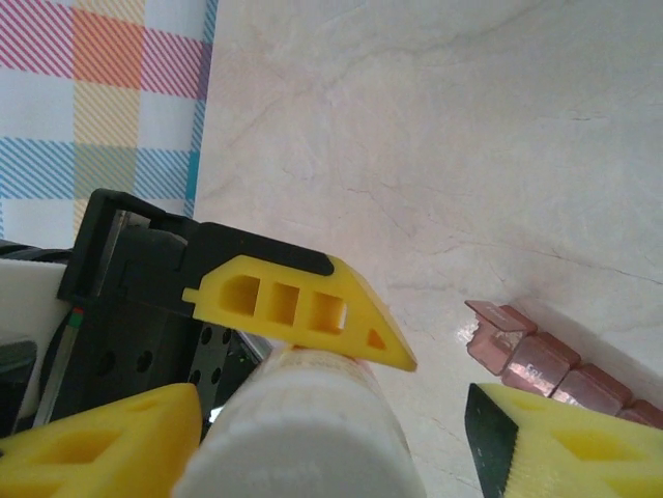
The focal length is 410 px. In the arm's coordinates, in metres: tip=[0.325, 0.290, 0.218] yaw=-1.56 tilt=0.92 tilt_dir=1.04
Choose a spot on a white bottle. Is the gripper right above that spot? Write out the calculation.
White bottle: pixel (301, 441)
Going straight down, the gripper lands at: (403, 377)
Gap right in the image: about 0.022 m, ignoring height (the point only appears left of the landing spot because of the viewpoint)
Gap up in the image: about 0.009 m, ignoring height (the point only appears below the landing spot because of the viewpoint)
Image right, in the arm's axes = (cos(yaw), sin(yaw)) = (cos(-1.56), sin(-1.56)) = (0.011, -1.000)
Image up, in the arm's axes = (-sin(yaw), cos(yaw)) = (1.000, 0.011)
Move = gap right * image right + gap up * image up = 0.022 * (0.011, -1.000) + 0.009 * (1.000, 0.011) = (0.009, -0.022) m
Goal = tip + move = (0.325, 0.290) + (0.009, -0.022) = (0.334, 0.268) m
Length of the move = sqrt(0.009^2 + (-0.022)^2) = 0.024 m
Lined up (within 0.02 m)? 0.024 >= 0.02, so no
